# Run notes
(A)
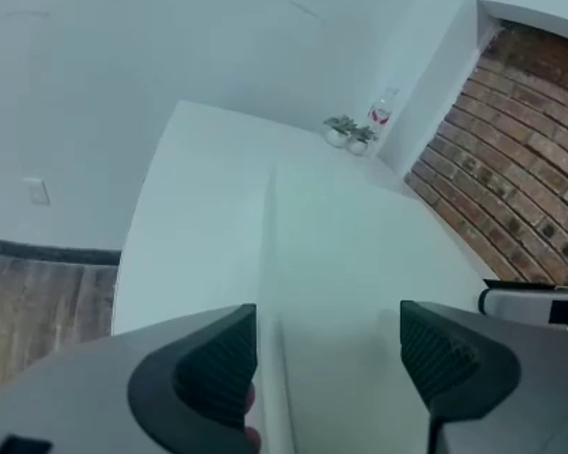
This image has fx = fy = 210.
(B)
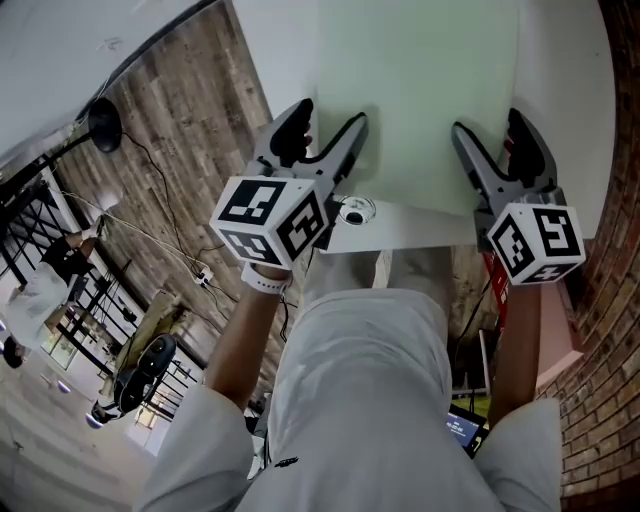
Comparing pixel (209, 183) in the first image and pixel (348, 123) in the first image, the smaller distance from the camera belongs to pixel (209, 183) in the first image.
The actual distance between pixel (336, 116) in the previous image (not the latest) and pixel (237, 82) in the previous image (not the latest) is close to 0.325 m.
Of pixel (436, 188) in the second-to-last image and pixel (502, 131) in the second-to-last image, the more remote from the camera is pixel (436, 188) in the second-to-last image.
